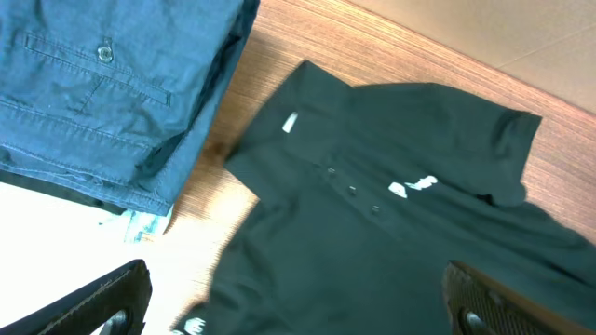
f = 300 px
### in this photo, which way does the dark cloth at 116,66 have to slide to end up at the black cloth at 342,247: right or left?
right

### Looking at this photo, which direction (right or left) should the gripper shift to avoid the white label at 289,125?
right

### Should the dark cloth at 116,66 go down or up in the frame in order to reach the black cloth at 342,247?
down

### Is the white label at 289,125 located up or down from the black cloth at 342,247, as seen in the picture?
up

